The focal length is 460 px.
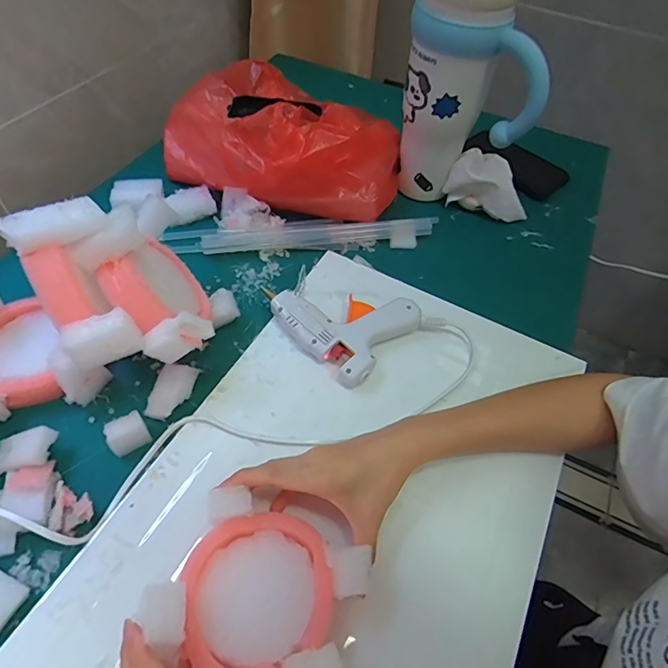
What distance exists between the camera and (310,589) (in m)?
0.301

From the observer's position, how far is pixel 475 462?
0.381m

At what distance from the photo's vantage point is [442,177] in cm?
57.3

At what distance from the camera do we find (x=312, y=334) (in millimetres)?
426

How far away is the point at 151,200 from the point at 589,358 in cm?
135.6

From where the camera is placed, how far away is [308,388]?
16.62 inches

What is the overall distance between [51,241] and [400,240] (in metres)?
0.359

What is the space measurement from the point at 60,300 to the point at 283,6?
784mm

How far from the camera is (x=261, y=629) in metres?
0.285

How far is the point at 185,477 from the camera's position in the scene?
1.206 feet

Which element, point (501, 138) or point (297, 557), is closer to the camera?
point (297, 557)

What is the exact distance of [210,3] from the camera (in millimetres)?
787

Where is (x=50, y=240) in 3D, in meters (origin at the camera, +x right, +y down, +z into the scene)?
(-0.206, -0.068, 0.335)

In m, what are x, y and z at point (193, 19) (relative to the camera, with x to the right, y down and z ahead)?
(-0.235, -0.526, 0.766)

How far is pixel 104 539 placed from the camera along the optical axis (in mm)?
335

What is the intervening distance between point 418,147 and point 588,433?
36.6 cm

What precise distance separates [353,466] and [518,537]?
0.141 m

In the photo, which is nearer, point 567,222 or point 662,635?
point 662,635

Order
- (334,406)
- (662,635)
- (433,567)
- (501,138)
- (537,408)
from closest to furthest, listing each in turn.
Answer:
1. (662,635)
2. (433,567)
3. (537,408)
4. (334,406)
5. (501,138)

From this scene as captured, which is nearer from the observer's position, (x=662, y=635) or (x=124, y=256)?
(x=662, y=635)

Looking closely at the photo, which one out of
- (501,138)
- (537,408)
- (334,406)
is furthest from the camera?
(501,138)

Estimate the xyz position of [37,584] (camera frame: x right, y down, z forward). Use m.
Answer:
(-0.206, 0.175, 0.323)

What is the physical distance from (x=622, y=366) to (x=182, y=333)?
1.426 m
